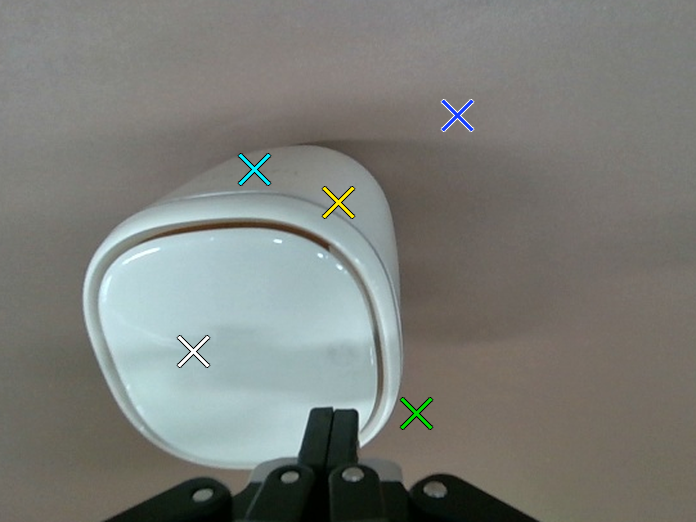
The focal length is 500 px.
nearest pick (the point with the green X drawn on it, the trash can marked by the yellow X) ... the trash can marked by the yellow X
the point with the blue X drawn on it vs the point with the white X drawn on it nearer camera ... the point with the white X drawn on it
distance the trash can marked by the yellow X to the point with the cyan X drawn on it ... 0.059 metres
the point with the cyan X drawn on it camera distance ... 0.254 metres
